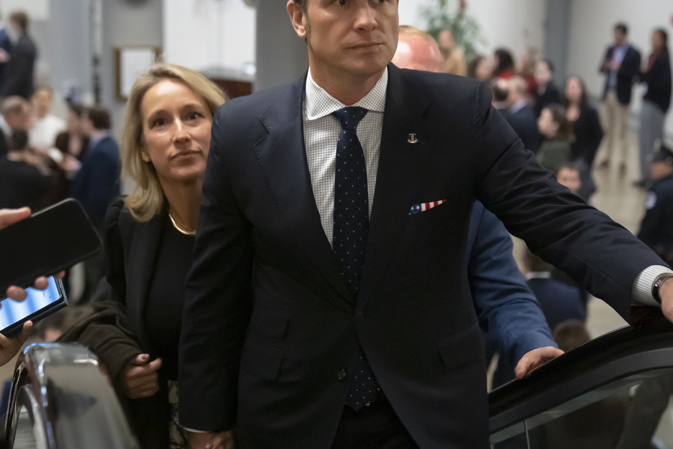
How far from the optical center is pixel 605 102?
16.0 metres

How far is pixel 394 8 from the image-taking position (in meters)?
1.95

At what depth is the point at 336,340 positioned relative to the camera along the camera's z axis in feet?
6.57

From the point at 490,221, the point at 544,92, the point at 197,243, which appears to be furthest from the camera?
the point at 544,92

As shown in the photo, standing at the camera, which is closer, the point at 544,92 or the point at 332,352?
the point at 332,352

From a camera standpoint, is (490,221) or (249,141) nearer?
(249,141)

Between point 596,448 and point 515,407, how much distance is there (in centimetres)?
187

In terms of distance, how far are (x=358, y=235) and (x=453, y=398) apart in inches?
16.5

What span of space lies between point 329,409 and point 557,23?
2064cm

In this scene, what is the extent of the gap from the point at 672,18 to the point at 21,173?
12.8 meters

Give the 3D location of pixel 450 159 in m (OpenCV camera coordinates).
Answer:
(0.24, -0.14, 1.97)

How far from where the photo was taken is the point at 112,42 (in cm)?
996

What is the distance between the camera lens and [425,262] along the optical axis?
6.53 ft

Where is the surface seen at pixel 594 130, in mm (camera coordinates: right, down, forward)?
(3250, -1193, 11888)

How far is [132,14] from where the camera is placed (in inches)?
390

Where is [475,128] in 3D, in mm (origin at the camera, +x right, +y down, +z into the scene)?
(296, -204, 1990)

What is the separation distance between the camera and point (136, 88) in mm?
2844

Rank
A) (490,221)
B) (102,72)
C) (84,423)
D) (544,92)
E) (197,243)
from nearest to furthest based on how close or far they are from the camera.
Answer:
(84,423)
(197,243)
(490,221)
(102,72)
(544,92)

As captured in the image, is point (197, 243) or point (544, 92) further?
point (544, 92)

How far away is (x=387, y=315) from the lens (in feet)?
6.54

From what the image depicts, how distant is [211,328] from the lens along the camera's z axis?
210cm

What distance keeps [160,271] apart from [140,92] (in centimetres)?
60

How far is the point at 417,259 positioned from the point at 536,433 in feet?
3.04
